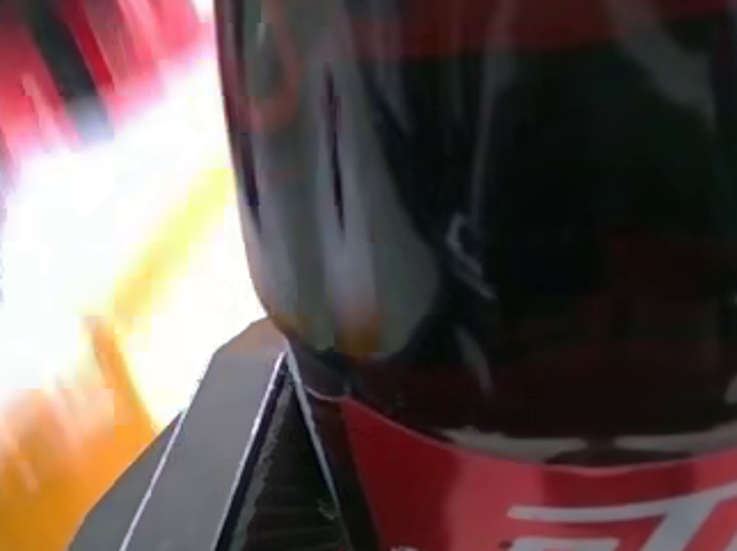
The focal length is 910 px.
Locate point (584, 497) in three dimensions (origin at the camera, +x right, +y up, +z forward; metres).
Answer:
(0.013, -0.014, 0.054)

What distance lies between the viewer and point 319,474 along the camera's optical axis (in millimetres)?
73

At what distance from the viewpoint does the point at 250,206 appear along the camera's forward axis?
2.37 inches

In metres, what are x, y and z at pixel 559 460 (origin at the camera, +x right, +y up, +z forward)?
(0.012, -0.011, 0.054)

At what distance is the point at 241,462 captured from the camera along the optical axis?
0.066 m

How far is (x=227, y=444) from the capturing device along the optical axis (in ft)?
0.221

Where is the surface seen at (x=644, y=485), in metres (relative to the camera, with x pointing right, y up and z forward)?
(0.017, -0.013, 0.053)

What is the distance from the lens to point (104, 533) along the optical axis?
6.2cm

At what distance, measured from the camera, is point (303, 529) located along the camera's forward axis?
0.070 metres

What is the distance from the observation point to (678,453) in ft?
0.173

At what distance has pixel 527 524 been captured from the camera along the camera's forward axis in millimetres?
56

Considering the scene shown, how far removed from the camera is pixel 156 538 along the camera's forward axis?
6.1 centimetres
